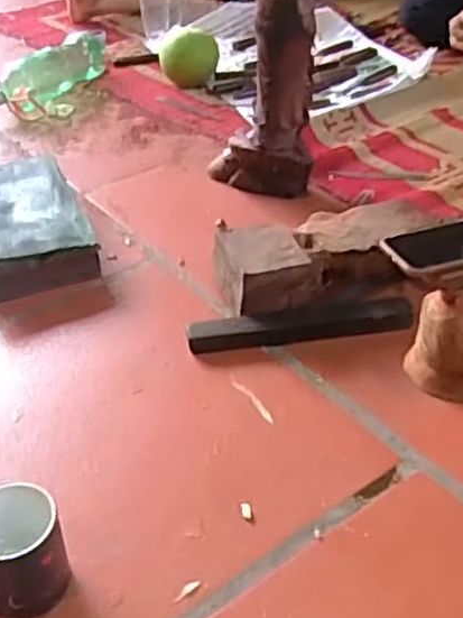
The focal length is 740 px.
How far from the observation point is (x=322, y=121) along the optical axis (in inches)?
59.91

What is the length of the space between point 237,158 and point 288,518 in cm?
74.1

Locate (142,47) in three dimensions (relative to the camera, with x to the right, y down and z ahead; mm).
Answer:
(-248, -732, 2050)

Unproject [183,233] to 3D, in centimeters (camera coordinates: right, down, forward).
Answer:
(-8.2, -12.8, 125.1)

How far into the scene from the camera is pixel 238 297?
1.00 m

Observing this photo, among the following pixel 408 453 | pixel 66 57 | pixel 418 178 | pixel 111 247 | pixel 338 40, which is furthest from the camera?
pixel 338 40

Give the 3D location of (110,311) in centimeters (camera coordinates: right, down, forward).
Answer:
(-17.3, 0.3, 104.5)

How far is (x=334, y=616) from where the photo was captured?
674mm

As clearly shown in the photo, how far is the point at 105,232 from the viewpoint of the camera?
4.036 feet

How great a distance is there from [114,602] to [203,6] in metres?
1.88

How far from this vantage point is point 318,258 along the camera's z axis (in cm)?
100.5

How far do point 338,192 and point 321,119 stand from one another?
28.9cm

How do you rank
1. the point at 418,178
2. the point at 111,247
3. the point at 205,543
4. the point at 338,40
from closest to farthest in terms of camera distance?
1. the point at 205,543
2. the point at 111,247
3. the point at 418,178
4. the point at 338,40

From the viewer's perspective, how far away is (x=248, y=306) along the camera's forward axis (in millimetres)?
980

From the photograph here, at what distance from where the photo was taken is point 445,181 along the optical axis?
4.394ft

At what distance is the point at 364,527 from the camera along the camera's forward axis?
74.8cm

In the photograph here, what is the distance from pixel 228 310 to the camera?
1049 millimetres

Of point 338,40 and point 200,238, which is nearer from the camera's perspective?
point 200,238

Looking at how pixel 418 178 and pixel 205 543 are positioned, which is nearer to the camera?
pixel 205 543

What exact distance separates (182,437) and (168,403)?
6.0cm

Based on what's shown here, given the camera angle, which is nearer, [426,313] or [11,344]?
[426,313]

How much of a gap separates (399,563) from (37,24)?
2059 millimetres

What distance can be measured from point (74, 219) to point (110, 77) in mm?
840
